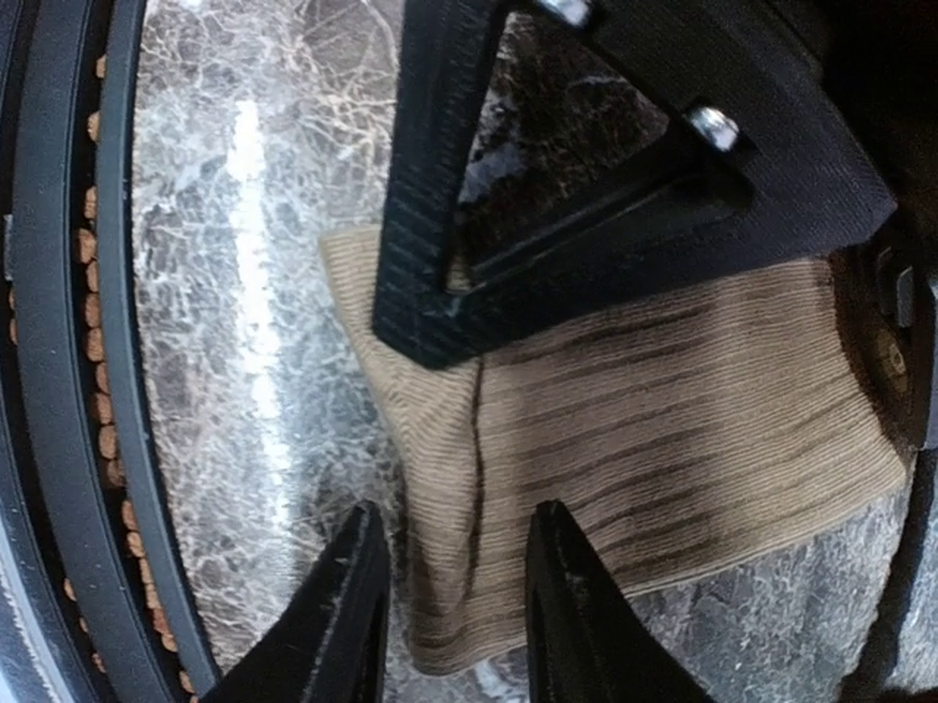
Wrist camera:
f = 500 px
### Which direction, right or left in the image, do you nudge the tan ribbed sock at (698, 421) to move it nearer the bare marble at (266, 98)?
left

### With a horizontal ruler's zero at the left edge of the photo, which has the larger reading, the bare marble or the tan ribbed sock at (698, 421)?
the tan ribbed sock

